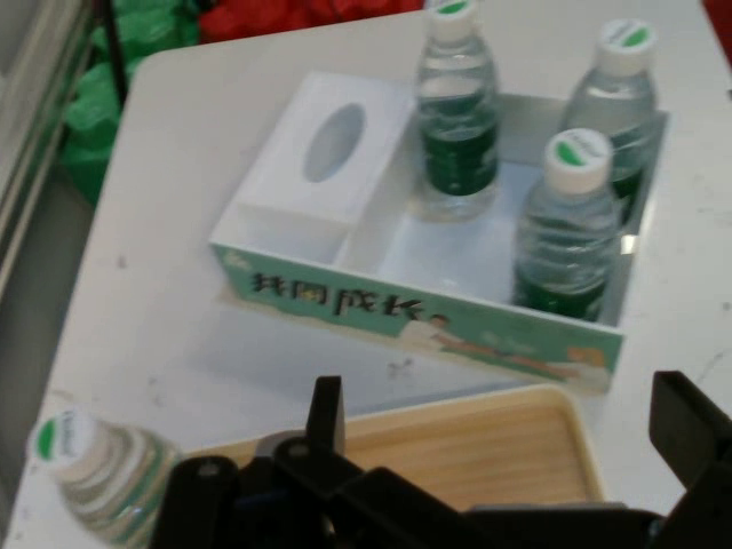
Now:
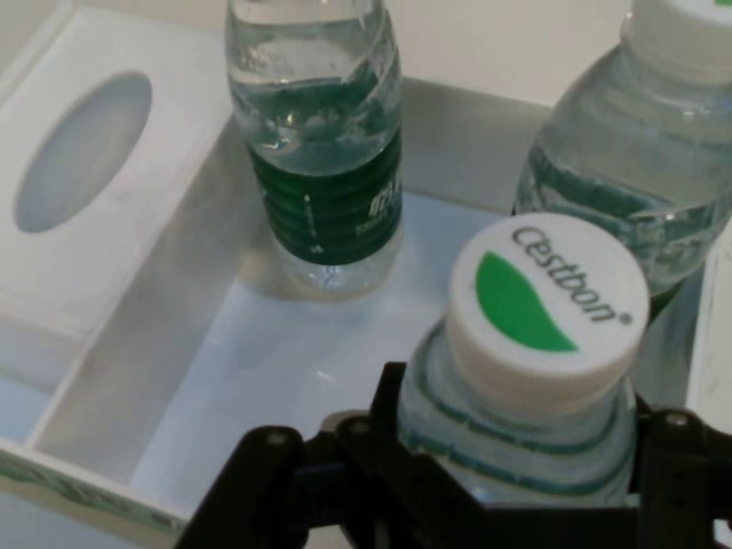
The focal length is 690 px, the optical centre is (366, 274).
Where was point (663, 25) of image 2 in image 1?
[604, 58]
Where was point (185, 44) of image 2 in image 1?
[376, 86]
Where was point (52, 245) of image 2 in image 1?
[327, 186]
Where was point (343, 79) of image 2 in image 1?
[471, 94]
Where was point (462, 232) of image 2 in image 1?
[533, 182]
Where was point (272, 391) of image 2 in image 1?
[431, 268]
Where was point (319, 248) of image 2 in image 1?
[456, 185]
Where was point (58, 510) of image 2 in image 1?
[326, 328]
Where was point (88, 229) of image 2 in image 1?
[343, 178]
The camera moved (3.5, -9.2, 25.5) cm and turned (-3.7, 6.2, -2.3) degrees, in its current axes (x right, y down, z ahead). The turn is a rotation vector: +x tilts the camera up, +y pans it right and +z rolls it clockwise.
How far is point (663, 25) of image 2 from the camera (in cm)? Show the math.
Same point in image 1: (604, 58)
Lens distortion: small
With the camera's turn undone = (604, 58) rotated by (3.7, -6.2, 2.3) degrees = (537, 24)
Disparity in x = 537 - 663 = -126 px
Pixels from centre = 537 - 366 = 171 px
Depth = (focal length * move right - pixels from centre * move ahead) / disparity = (690 * 3.5 - 171 * 25.5) / (-126) = (2415 - 4360.5) / (-126) = -1945.5 / (-126) = 15.4 cm
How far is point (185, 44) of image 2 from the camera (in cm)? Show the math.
Same point in image 1: (376, 86)
Lens distortion: small
With the camera's turn undone = (376, 86) rotated by (3.7, -6.2, 2.3) degrees = (309, 35)
Disparity in x = 309 - 185 = 124 px
Pixels from centre = 309 - 366 = -57 px
Depth = (focal length * move right - pixels from centre * move ahead) / disparity = (690 * 3.5 - (-57) * 25.5) / 124 = (2415 - (-1453.5)) / 124 = 3868.5 / 124 = 31.2 cm
